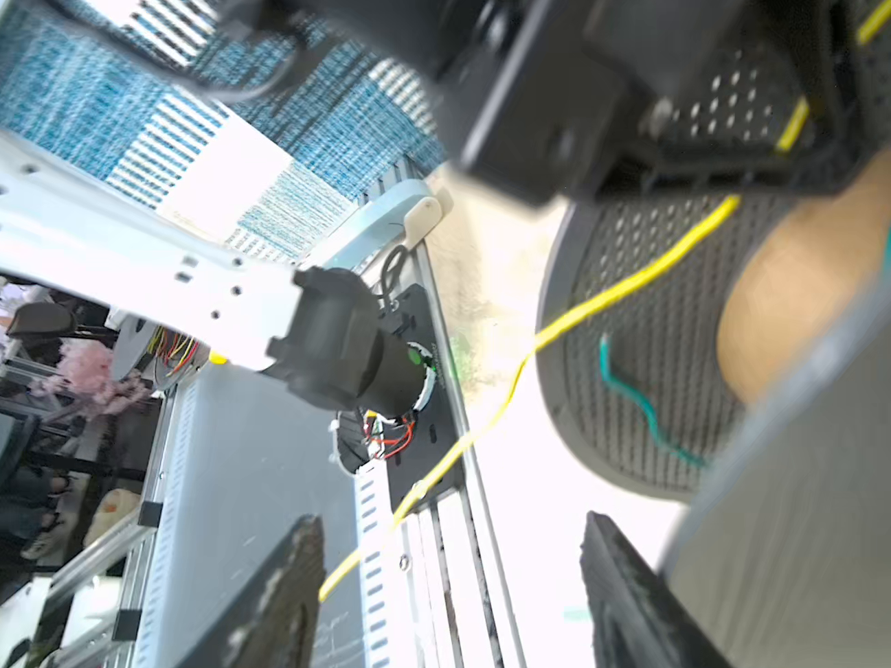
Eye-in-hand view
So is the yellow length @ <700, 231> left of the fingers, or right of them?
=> Right, that's it.
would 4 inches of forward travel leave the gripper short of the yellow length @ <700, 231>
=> no
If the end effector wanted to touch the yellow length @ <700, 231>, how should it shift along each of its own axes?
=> Go 2.5 inches right, 1.8 inches up and 1.8 inches forward.
